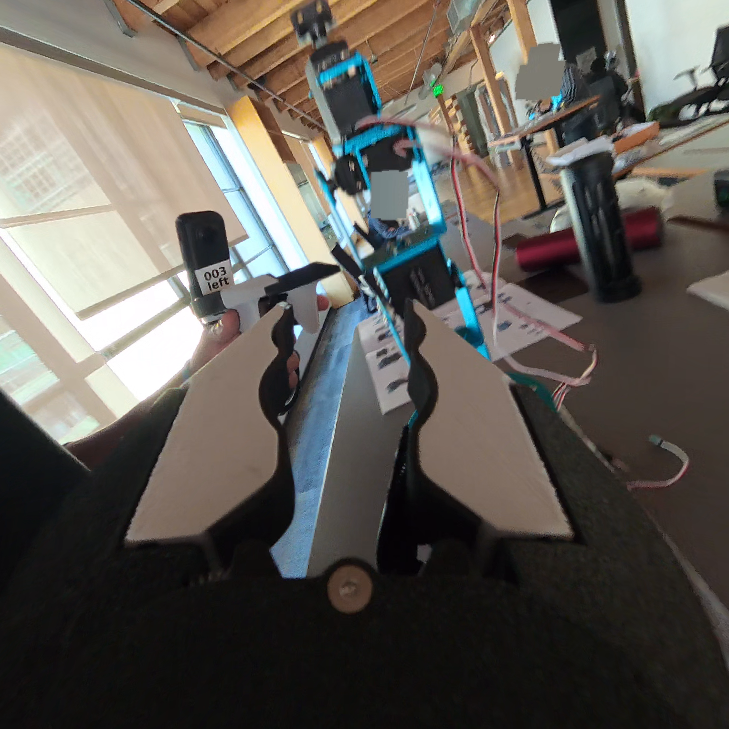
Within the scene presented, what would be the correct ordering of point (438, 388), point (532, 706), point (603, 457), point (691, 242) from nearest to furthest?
point (532, 706)
point (438, 388)
point (603, 457)
point (691, 242)

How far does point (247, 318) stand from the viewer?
30.5 centimetres

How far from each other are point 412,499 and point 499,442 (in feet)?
0.069

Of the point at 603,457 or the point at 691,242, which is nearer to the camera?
the point at 603,457

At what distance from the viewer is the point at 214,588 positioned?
0.173 ft

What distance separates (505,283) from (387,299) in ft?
1.680

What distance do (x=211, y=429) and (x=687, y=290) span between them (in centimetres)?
56.1

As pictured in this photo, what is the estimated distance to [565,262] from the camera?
0.649 meters

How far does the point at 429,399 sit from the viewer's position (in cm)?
9.3

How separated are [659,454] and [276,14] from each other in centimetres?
507.8

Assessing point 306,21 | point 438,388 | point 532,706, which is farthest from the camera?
point 306,21

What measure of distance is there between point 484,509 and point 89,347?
89.83 inches

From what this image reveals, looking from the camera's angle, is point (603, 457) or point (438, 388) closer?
point (438, 388)

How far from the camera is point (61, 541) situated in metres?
0.061

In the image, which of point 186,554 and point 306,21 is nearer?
point 186,554

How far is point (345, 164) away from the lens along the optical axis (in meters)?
0.199

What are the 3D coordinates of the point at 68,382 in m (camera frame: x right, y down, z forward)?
(-1.358, 0.074, 1.729)

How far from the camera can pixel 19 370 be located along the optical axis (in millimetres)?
1544

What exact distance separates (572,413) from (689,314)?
0.184 meters

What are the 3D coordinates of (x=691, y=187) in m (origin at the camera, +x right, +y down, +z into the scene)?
(0.591, -0.324, 0.697)

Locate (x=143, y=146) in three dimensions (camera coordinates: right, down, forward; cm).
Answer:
(-159.5, -158.2, 264.1)

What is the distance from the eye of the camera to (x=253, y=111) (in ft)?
14.162

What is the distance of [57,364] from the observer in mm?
1697
